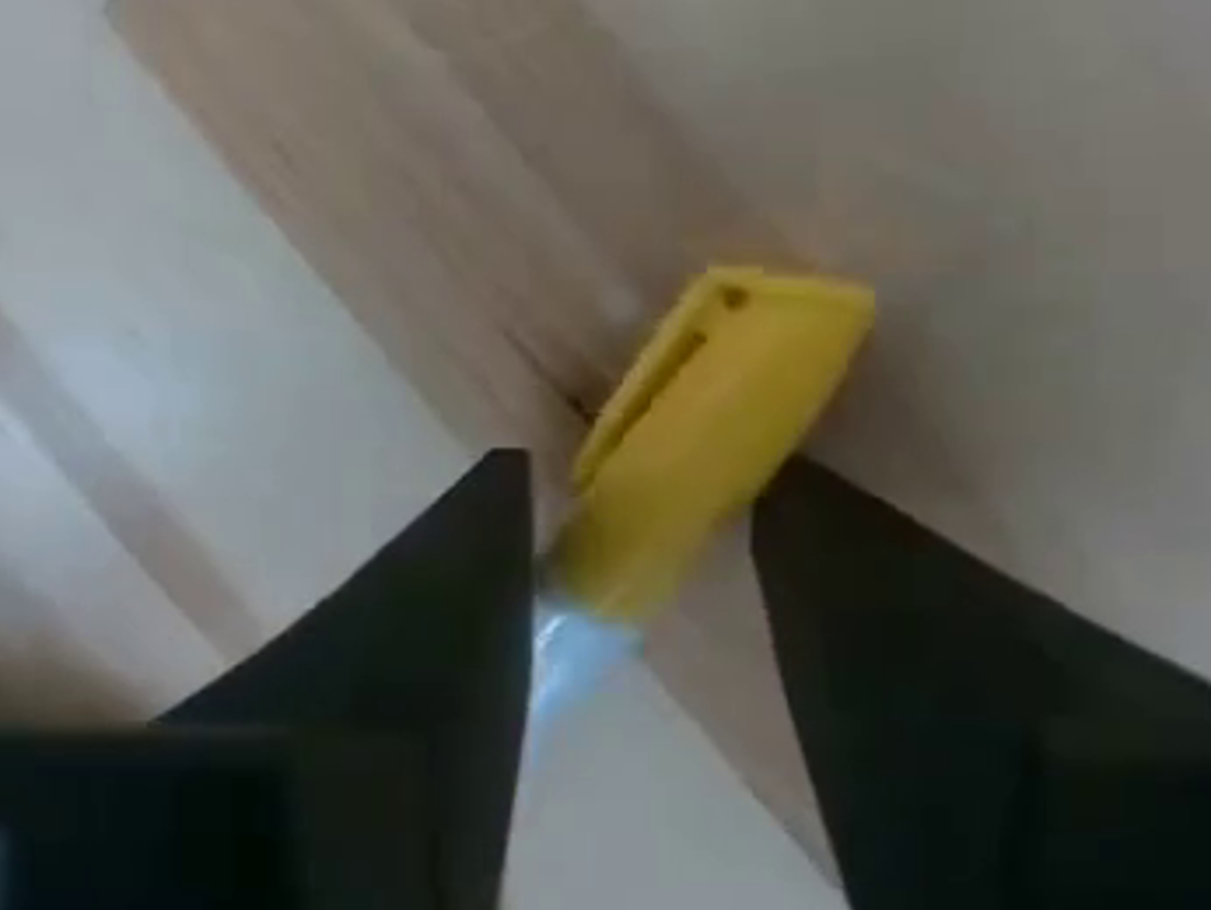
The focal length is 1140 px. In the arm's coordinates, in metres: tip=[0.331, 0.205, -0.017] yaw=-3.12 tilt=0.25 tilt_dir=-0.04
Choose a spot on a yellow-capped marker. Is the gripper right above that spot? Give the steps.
Yellow-capped marker: pixel (712, 390)
Where the gripper would land: (652, 485)
Offset right in the picture: about 0.006 m
Offset up in the picture: about 0.017 m
Picture right, in the arm's axes = (cos(yaw), sin(yaw)) = (cos(-3.12), sin(-3.12)) = (-1.000, -0.022)
Picture up, in the arm's axes = (-sin(yaw), cos(yaw)) = (0.022, -1.000)
Move = offset right * picture right + offset up * picture up = 0.006 * (-1.000, -0.022) + 0.017 * (0.022, -1.000) = (-0.006, -0.017) m
Goal = tip + move = (0.331, 0.205) + (-0.006, -0.017) = (0.325, 0.188) m
Distance to move = sqrt((-0.006)^2 + (-0.017)^2) = 0.018 m
Lined up (within 0.02 m)? 0.018 < 0.02, so yes
